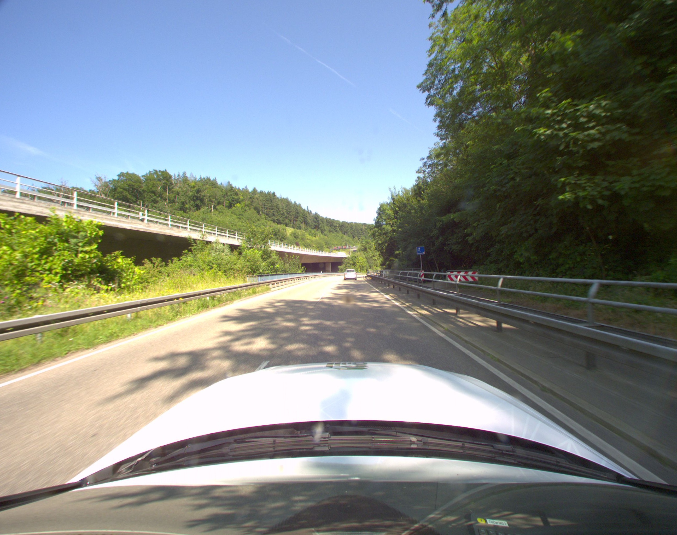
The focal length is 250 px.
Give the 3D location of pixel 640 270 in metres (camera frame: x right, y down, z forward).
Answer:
(8.19, 0.12, 6.99)

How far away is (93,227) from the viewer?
30.1ft

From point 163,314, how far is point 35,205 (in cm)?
1134

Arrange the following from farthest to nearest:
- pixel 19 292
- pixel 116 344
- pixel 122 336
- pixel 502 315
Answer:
pixel 19 292
pixel 122 336
pixel 116 344
pixel 502 315

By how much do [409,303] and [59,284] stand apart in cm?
1221

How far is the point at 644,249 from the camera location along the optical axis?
769 centimetres

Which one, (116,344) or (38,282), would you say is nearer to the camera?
(116,344)

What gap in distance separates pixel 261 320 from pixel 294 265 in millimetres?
31149

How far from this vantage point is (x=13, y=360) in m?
3.94

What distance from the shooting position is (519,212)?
8.79 meters

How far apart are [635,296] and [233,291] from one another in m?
13.7

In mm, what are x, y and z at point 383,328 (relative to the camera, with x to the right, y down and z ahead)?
(1003, 1541, 6358)

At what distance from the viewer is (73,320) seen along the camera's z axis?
5188 mm

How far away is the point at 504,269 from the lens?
1418 centimetres

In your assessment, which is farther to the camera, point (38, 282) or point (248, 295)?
point (248, 295)

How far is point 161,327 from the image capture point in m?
6.80

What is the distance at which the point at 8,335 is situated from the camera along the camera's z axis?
416 cm

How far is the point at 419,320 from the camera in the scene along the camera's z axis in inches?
284

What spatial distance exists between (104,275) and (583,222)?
55.8 feet

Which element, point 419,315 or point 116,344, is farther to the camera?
point 419,315

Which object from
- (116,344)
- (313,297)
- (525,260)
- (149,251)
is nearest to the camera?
(116,344)

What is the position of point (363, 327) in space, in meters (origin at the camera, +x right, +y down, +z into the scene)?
(0.50, 1.54, 6.39)

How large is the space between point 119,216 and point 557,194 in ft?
80.8
